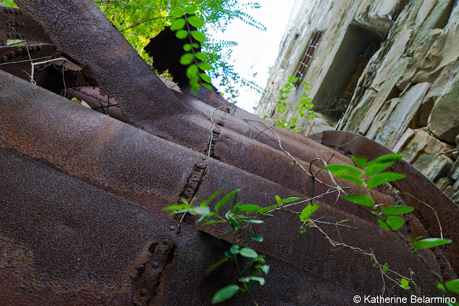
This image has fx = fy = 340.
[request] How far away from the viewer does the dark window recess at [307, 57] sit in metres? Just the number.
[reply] 4.54
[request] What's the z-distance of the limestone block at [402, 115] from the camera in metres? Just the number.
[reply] 2.03
